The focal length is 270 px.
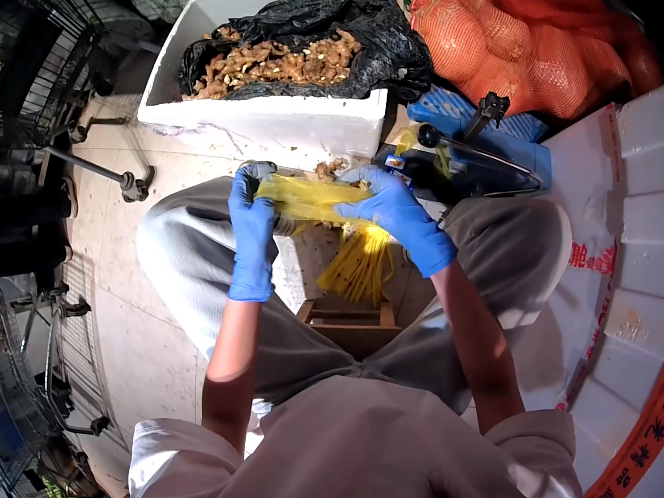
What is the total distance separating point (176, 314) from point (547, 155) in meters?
0.74

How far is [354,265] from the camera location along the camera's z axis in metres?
0.75

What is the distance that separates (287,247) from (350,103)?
0.45 m

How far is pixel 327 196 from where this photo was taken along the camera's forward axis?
0.34 metres

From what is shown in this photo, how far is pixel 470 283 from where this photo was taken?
27.9 centimetres

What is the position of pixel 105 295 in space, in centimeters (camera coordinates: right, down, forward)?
(-95.9, 19.0, 85.6)

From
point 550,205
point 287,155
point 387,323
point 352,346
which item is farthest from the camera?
point 287,155

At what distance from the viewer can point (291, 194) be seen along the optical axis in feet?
1.08

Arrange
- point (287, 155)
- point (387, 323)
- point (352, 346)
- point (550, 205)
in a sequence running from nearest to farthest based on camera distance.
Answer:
point (550, 205), point (352, 346), point (387, 323), point (287, 155)

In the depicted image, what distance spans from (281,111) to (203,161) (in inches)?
17.87

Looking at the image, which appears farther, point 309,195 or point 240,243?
point 309,195

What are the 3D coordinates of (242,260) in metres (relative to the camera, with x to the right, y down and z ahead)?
(-0.098, 0.013, 0.290)

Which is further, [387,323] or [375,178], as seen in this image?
[387,323]

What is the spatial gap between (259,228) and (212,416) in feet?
0.78

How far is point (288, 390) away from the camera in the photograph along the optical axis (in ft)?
1.25

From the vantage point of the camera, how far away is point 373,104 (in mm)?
443

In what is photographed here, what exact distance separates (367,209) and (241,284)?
161mm

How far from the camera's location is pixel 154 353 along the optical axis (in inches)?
33.33

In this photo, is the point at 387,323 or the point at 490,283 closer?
the point at 490,283

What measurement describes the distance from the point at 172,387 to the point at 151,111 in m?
0.94

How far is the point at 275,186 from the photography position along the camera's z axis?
0.32m

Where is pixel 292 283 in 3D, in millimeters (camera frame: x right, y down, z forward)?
(-112, 99, 777)

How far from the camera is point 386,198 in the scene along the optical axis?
0.29 m
